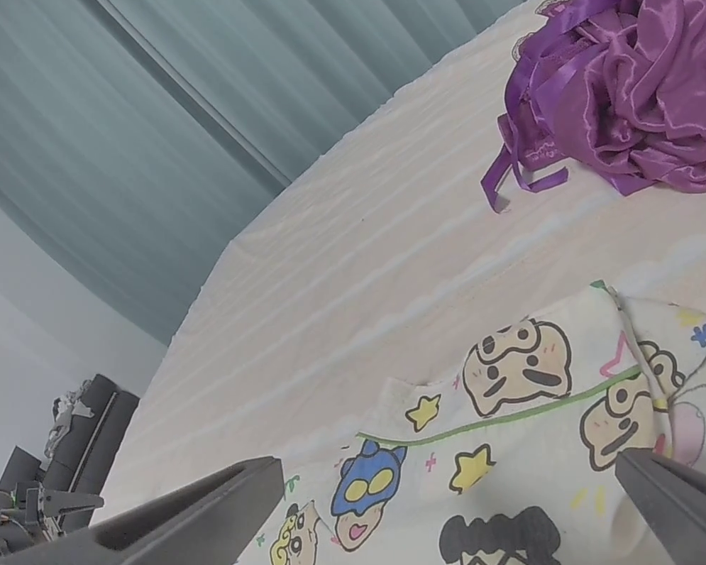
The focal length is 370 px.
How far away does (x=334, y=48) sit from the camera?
1.266m

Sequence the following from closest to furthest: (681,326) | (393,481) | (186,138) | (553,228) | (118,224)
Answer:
(681,326) < (393,481) < (553,228) < (186,138) < (118,224)

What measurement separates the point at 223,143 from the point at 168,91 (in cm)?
33.3

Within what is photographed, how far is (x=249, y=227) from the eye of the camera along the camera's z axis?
1.396m

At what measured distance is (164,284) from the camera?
2.120m

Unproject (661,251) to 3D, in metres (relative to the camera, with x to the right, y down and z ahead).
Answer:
(0.151, -0.015, 0.140)

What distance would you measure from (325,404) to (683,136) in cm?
29.2

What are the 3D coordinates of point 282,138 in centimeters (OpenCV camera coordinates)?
(-31.5, -60.2, 151.8)

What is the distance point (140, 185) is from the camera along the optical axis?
1.731m

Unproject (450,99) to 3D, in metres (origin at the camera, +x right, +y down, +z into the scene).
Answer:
(0.160, -0.324, 0.588)

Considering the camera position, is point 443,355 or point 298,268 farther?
point 298,268

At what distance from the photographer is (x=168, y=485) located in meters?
0.443

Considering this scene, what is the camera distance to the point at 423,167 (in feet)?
1.474

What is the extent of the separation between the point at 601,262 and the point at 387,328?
0.537 feet

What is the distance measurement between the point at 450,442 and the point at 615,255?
0.129 m

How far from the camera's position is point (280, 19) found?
4.011 feet

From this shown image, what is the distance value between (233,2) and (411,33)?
0.693 m

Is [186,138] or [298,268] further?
[186,138]

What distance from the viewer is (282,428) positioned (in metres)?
0.309

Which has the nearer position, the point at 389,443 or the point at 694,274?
the point at 694,274

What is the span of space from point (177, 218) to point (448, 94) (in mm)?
1610

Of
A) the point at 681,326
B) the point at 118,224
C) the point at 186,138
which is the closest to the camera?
the point at 681,326

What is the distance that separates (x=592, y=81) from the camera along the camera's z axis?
173 millimetres
